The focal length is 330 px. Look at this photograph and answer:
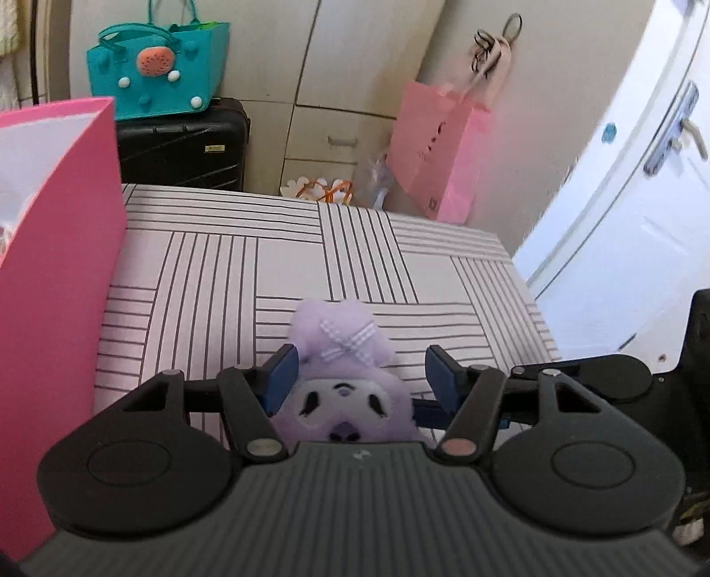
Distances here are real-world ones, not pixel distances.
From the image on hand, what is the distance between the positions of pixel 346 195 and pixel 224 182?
0.429 metres

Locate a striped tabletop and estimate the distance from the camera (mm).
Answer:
(311, 247), 270 mm

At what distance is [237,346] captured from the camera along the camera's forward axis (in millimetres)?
192

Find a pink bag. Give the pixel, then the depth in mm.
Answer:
[436, 146], 665 mm

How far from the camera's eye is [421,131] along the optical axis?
72.8 cm

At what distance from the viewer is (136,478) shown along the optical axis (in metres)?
0.040

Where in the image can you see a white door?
(642,214)

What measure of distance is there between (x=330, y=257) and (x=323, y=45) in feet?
2.534

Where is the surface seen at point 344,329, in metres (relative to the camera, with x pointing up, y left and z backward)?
(-0.028, 0.008, -0.169)

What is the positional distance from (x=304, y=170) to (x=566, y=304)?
0.879m

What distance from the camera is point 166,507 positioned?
0.036m

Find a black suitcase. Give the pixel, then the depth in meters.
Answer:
(181, 150), 0.637 meters

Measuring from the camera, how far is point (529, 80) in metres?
0.492

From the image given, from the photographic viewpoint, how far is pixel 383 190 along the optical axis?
3.289 feet

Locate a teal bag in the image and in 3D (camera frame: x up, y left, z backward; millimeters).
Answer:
(159, 73), at (417, 412, -498)

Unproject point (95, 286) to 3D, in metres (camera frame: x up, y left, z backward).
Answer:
(-0.007, 0.160, -0.155)

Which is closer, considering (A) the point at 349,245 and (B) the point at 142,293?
(B) the point at 142,293

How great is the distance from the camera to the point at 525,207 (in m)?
0.529

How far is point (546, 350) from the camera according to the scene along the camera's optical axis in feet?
0.889

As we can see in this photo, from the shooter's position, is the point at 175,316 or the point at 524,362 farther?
the point at 524,362

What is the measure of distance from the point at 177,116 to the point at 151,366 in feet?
2.235

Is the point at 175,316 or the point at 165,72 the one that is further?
the point at 165,72
